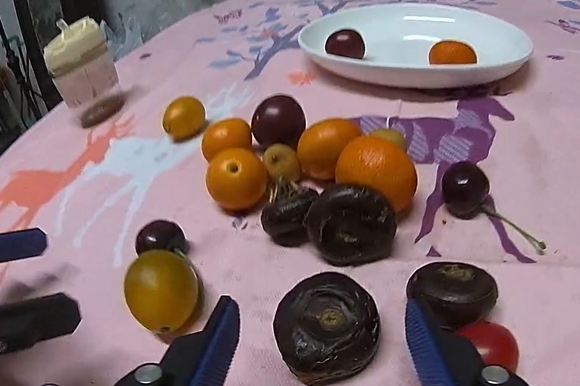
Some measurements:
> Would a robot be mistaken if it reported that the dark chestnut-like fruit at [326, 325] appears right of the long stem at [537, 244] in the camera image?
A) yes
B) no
A) yes
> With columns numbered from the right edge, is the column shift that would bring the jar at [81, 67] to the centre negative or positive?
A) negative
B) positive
A) negative
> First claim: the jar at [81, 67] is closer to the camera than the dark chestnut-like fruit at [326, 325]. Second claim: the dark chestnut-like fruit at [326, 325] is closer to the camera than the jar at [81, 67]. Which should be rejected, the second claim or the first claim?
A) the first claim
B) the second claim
A) the first claim
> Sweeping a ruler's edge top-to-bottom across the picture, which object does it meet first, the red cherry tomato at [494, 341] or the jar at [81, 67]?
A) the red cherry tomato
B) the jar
B) the jar
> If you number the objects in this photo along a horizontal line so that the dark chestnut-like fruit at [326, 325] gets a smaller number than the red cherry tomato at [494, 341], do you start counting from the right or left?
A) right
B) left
B) left
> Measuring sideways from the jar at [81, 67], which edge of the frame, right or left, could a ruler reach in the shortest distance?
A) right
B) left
B) left
